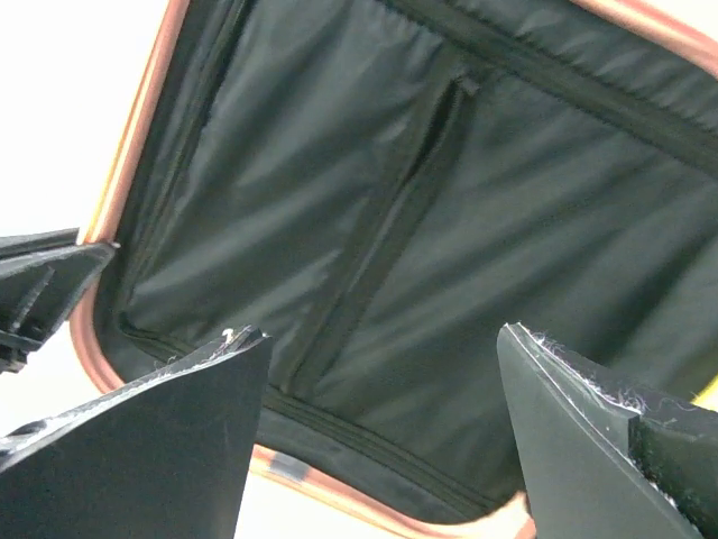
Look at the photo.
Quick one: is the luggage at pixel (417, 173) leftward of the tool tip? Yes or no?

no

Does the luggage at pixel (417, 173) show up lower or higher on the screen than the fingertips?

higher

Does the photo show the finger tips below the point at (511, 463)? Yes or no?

no

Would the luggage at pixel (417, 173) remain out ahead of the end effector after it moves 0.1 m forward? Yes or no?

yes

